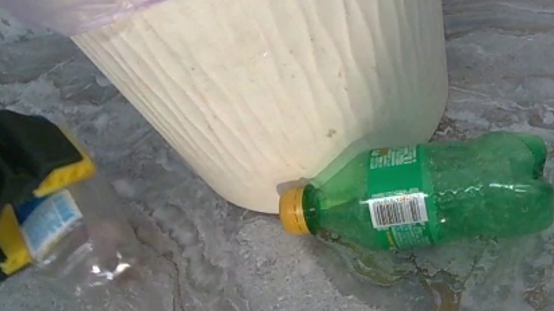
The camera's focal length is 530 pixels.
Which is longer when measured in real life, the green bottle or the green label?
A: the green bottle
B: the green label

A: the green bottle

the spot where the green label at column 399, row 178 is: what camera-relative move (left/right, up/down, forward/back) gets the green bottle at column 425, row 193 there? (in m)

0.014 m to the left, 0.008 m up, 0.006 m forward

